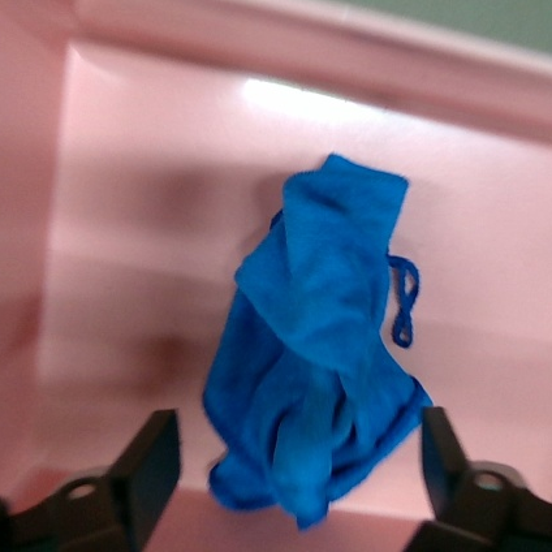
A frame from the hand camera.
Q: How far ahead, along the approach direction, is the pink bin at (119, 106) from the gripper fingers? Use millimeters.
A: 73
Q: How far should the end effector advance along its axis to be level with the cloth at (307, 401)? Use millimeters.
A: 35
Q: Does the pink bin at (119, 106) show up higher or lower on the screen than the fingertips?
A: higher
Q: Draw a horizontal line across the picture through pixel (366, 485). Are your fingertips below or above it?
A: above
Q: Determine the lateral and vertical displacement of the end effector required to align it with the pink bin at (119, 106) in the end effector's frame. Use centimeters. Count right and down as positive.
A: (-8.3, -11.2)
